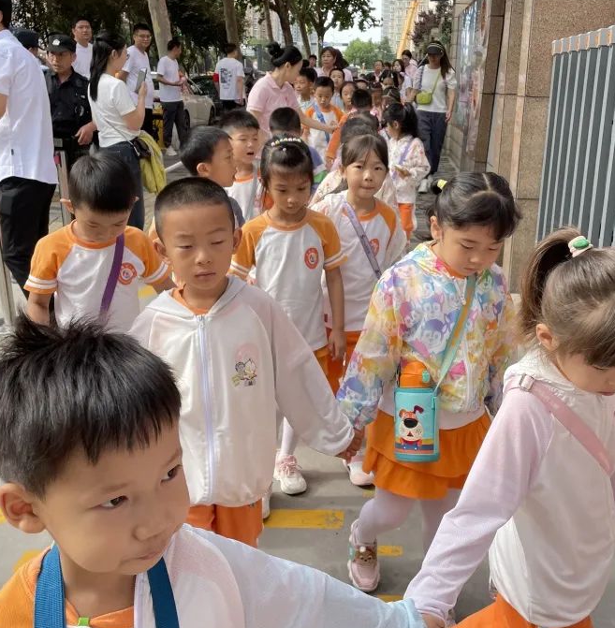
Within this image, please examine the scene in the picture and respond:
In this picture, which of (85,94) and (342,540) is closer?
(342,540)

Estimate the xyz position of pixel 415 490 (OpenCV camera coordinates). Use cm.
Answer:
(35, 58, 253)

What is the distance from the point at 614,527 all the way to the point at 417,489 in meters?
0.75

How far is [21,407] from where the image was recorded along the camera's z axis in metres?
1.14

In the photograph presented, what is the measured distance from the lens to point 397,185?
232 inches

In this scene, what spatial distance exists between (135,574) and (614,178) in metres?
3.68

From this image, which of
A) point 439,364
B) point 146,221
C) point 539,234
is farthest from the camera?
point 146,221

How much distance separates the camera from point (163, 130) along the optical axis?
45.1ft

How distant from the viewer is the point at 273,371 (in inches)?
95.7

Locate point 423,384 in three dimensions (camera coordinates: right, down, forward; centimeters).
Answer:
(38, 23, 251)

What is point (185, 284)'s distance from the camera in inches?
92.3

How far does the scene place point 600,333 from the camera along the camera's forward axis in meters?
1.67

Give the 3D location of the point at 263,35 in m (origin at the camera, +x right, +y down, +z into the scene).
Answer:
(-4.13, -26.22, 71.43)

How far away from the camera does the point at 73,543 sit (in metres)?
1.14

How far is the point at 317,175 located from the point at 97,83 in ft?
6.77

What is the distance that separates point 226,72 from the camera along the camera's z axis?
512 inches

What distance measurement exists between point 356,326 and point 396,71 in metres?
19.6

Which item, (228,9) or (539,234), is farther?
(228,9)

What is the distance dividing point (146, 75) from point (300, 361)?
7.26 m

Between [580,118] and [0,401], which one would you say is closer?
[0,401]

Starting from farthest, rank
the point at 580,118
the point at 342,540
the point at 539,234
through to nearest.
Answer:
the point at 539,234 > the point at 580,118 > the point at 342,540

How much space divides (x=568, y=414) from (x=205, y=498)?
1082 millimetres

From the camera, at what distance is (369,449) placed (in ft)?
8.79
